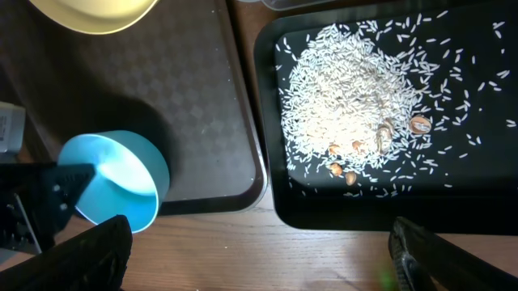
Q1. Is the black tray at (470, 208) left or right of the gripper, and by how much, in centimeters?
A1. 19.6 centimeters to the right

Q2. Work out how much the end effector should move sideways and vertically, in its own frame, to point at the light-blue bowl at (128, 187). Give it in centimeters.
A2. 15.8 centimeters to the left, 10.9 centimeters down

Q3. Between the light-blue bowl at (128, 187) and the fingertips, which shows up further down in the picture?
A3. the fingertips

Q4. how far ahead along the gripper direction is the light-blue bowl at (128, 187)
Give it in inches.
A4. 7.7 inches

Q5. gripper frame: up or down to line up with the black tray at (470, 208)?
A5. down

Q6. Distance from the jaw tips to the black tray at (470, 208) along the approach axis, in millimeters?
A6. 123 millimeters

